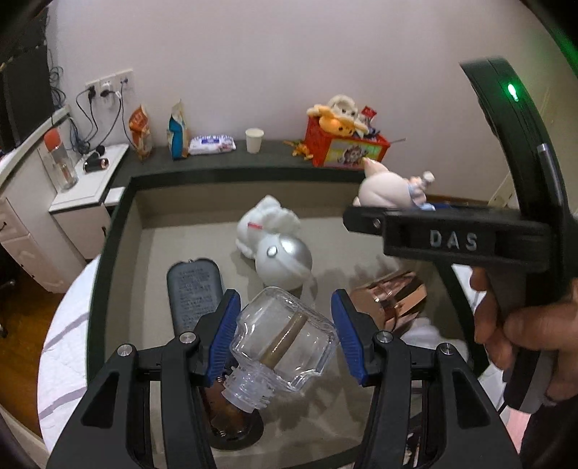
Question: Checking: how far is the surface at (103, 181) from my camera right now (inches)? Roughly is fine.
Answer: 24 inches

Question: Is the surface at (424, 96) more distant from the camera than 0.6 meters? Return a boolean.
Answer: true

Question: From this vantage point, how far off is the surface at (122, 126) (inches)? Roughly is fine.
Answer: 28 inches

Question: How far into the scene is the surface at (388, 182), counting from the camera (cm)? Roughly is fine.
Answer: 13 centimeters

